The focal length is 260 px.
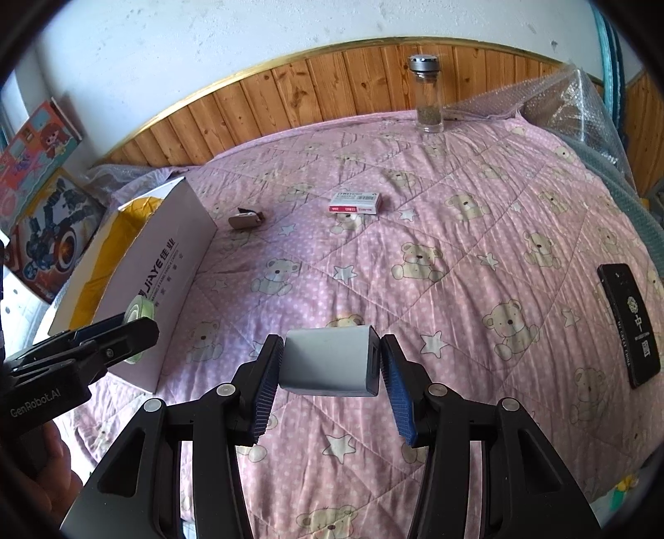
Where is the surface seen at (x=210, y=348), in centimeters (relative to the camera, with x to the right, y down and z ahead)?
(-14.2, 8.9, 27.7)

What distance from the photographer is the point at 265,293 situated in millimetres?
310

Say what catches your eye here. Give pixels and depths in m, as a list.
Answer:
- grey charger block [327, 360]: 0.105 m
- pink quilt [456, 257]: 0.272 m

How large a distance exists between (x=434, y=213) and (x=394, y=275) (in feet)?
0.38

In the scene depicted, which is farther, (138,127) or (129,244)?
(138,127)

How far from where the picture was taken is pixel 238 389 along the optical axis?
0.08 m

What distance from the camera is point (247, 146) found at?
0.65 metres

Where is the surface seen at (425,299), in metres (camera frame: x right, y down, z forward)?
(0.100, 0.025, 0.249)

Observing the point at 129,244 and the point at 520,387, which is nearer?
the point at 520,387

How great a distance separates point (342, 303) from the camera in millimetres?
272

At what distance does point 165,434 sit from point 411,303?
0.786 feet

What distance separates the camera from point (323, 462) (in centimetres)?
17.7

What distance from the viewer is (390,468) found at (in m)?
0.16

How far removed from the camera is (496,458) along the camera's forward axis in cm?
4.7

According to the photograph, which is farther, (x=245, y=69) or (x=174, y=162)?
(x=174, y=162)

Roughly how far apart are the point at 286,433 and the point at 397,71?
0.72 m

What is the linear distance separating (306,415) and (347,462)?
0.06 metres

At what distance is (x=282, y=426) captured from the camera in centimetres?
20.4
